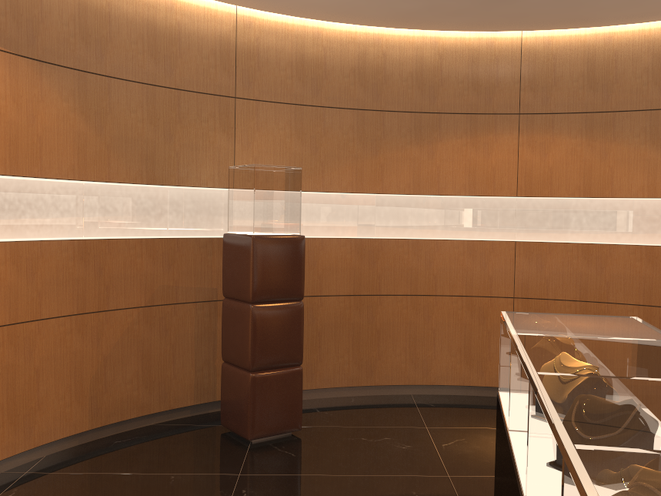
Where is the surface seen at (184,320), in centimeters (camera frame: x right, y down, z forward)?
(-115, 57, 544)

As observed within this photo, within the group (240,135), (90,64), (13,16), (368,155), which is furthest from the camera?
(368,155)

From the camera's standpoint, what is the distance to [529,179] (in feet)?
20.0

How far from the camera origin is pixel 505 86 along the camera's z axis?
20.0 feet

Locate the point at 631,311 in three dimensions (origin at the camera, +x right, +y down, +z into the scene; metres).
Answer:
(2.60, 0.55, 5.83)

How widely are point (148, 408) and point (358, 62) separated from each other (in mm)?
3403

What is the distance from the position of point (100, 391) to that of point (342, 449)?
70.0 inches

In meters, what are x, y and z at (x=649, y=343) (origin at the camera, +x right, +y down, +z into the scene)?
(1.13, 0.34, 2.38)

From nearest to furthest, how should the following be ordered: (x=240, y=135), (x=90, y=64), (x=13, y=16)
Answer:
(x=13, y=16), (x=90, y=64), (x=240, y=135)

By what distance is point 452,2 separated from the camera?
5234mm

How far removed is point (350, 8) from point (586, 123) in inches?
90.7

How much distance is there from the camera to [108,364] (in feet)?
16.3

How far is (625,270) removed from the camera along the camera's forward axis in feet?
19.2

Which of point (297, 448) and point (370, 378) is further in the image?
point (370, 378)

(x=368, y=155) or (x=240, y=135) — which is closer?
(x=240, y=135)

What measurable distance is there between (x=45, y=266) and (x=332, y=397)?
2.81 meters

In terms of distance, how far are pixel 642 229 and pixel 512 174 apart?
1.20 meters

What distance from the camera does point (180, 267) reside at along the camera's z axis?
5394 mm

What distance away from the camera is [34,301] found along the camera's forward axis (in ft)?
14.6

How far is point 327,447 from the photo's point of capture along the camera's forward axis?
16.0 feet

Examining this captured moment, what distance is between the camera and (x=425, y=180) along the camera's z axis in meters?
6.19

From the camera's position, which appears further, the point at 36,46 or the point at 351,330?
the point at 351,330

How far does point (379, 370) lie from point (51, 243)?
10.0ft
